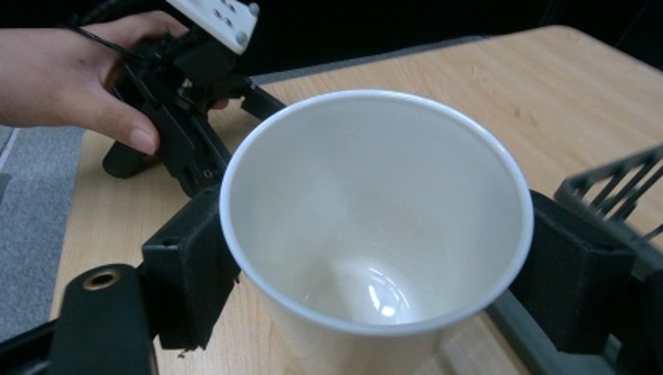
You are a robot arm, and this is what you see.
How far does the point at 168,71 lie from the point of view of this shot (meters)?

0.206

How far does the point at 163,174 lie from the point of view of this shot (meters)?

0.278

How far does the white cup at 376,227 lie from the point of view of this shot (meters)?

0.133

